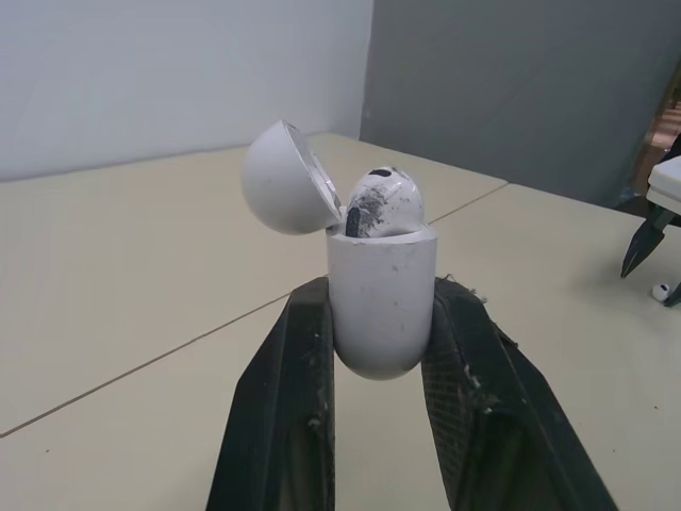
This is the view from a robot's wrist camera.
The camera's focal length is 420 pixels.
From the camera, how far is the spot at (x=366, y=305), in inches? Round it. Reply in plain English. It's 3 in away.
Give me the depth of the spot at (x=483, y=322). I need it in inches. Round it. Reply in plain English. Somewhere near 3 in.
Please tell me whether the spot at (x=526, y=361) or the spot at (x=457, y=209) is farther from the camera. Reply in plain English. That would be the spot at (x=457, y=209).
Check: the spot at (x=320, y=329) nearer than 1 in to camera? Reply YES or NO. NO
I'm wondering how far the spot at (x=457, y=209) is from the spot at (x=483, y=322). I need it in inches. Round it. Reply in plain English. About 20 in.
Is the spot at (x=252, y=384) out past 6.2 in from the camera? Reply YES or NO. NO
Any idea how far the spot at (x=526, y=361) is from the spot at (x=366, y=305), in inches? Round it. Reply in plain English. It comes to 1 in.
